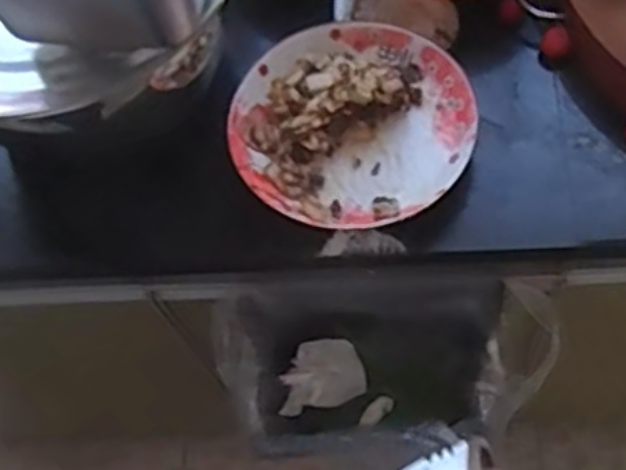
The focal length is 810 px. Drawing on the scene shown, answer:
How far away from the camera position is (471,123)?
651mm

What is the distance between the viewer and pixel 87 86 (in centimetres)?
57.8

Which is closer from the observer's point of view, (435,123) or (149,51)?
(149,51)

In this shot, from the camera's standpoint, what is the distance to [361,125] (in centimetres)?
66.9

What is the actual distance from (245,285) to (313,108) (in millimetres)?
189

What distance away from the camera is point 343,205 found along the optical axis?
64.8 cm

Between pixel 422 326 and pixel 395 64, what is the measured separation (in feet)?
0.813

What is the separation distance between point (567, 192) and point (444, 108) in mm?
126

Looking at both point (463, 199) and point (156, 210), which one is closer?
point (463, 199)

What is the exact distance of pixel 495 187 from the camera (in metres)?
0.650

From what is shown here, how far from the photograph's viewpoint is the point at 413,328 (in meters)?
0.769

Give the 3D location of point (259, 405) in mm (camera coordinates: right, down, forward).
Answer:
(-43, 152, 728)

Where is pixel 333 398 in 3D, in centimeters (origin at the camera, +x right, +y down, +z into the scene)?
(2.4, 15.6, 76.8)

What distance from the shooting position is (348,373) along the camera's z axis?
30.35 inches

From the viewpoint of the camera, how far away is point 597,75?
0.660m

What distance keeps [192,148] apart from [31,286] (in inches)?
7.42

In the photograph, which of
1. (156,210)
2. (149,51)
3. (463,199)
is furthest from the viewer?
(156,210)

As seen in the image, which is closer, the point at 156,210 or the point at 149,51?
the point at 149,51

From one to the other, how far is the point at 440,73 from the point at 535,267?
0.199 m

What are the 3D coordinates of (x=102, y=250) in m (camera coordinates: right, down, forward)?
(-0.172, 0.014, 0.719)

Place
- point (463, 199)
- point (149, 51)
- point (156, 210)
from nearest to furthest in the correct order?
1. point (149, 51)
2. point (463, 199)
3. point (156, 210)

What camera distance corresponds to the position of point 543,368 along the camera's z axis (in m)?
0.741

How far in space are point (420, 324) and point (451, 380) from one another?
62mm
